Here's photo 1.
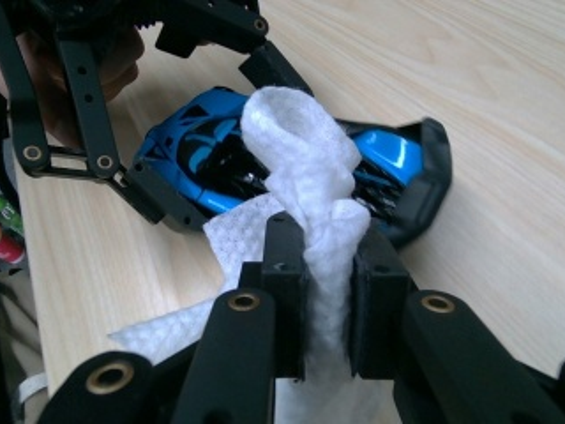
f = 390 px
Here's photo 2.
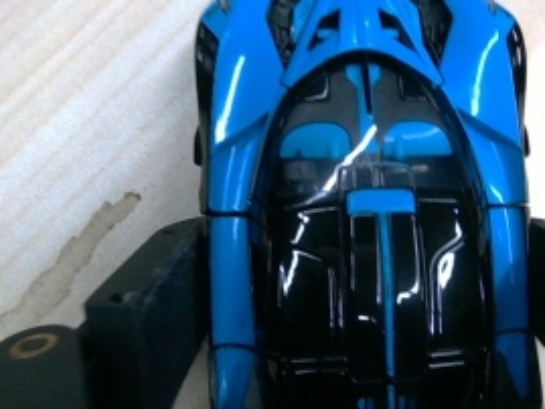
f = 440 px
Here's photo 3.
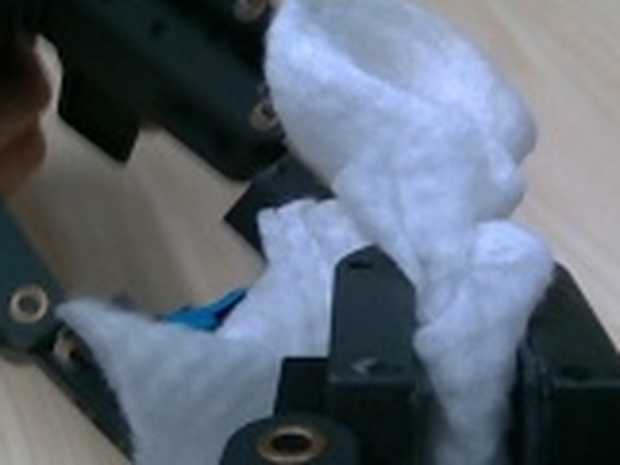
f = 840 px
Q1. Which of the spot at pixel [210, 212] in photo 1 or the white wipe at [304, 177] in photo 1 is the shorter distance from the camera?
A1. The white wipe at [304, 177] in photo 1.

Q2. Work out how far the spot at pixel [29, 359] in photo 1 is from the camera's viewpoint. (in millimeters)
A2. Approximately 257 mm.

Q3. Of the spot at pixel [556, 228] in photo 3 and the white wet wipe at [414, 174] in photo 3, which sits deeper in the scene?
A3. The spot at pixel [556, 228] in photo 3.

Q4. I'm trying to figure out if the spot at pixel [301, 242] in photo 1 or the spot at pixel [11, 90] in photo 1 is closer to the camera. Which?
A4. The spot at pixel [301, 242] in photo 1.

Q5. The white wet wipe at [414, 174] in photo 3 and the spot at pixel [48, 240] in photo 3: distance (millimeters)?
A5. Approximately 168 mm.

